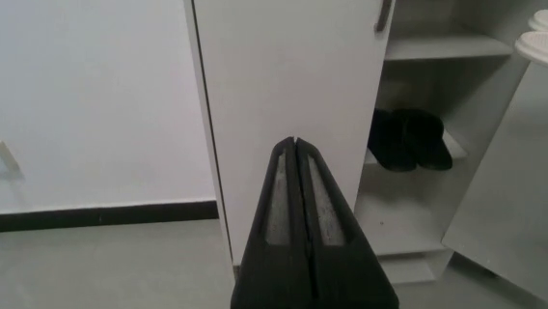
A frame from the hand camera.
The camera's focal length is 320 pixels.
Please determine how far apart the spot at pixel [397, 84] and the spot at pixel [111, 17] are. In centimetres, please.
71.6cm.

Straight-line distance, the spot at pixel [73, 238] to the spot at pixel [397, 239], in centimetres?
98.0cm.

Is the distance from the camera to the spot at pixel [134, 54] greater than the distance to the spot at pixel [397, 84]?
No.

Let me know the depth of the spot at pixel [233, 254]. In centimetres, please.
71.2cm.

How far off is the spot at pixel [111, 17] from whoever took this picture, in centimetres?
69.2cm.

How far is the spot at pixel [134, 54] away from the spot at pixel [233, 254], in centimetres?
52.0cm.

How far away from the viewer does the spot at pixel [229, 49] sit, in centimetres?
44.6cm.

